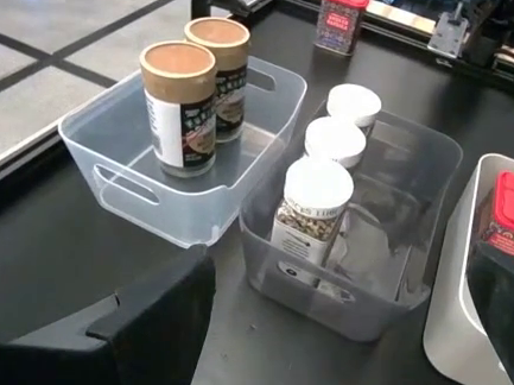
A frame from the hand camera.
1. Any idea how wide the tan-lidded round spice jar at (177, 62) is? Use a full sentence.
The span of the tan-lidded round spice jar at (177, 62) from edge to edge is 2.1 in.
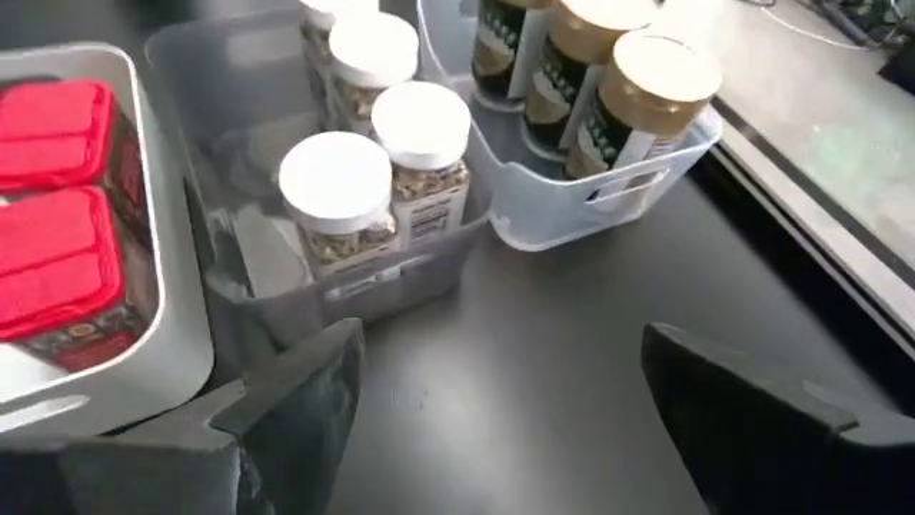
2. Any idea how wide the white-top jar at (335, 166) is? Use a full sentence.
The span of the white-top jar at (335, 166) from edge to edge is 1.7 in.
